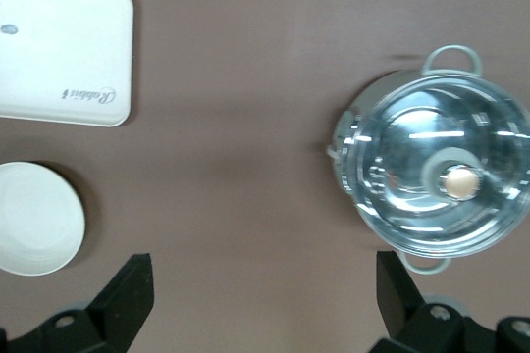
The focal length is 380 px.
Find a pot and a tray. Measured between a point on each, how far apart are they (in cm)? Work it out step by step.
Pot: pixel (440, 179), depth ≈ 42.8 cm
Tray: pixel (47, 51), depth ≈ 59.9 cm
Offset across the image ≈ 58.3 cm
Depth offset = 59.9 − 42.8 = 17.1 cm
Straight-line distance = √(offset across the image² + depth offset²) = √(58.3² + 17.1²) = 60.8 cm
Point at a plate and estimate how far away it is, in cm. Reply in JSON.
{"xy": [26, 219], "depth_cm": 64.4}
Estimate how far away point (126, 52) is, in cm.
59.5
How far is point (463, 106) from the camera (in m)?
0.531
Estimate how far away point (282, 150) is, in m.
0.612
